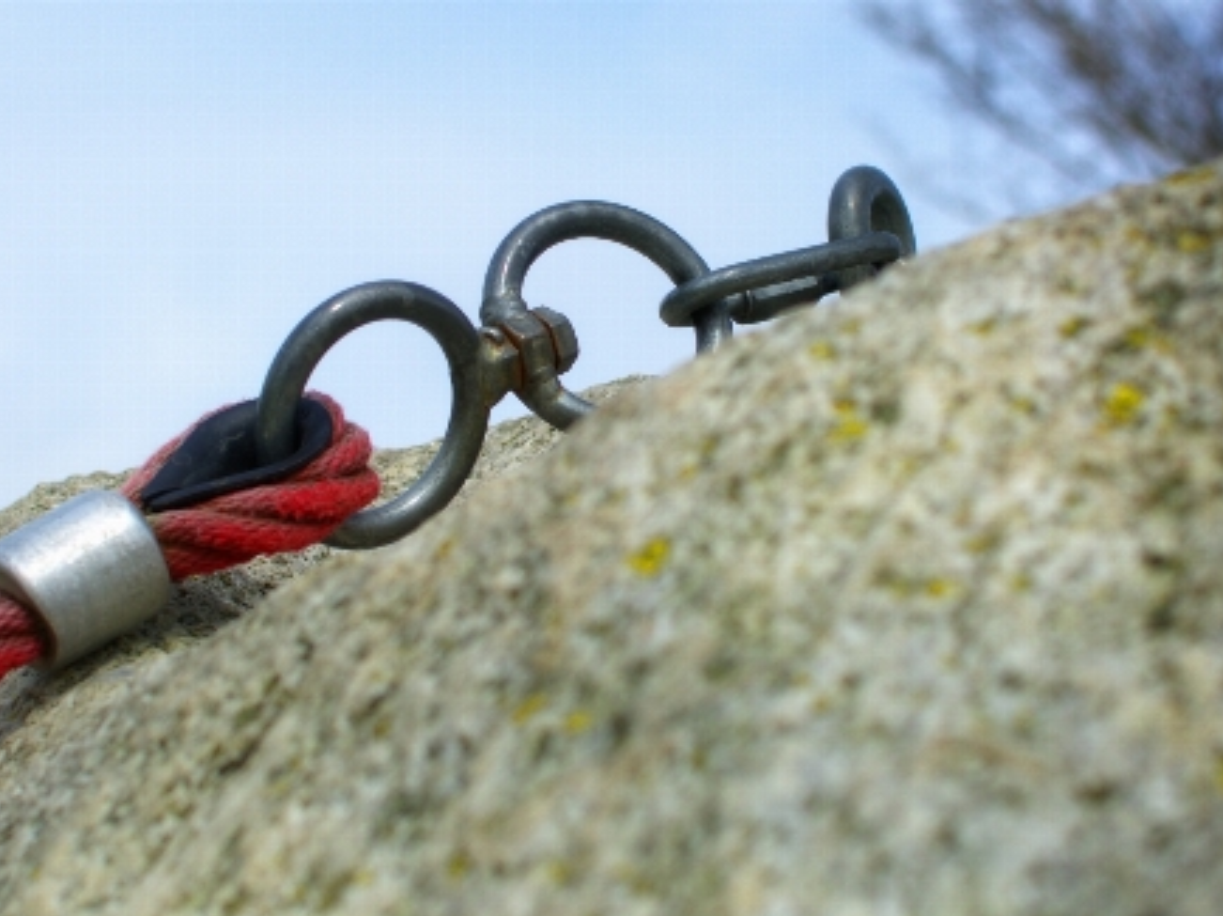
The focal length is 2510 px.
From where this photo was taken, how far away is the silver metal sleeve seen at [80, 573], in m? 0.512 m, roughly.
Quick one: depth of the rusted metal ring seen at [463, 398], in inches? Depth: 22.0 in.
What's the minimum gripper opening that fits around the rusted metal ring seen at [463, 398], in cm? I'd say 5.3 cm.
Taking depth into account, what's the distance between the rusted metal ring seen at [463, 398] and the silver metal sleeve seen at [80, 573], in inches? Somewhere around 4.0 in.
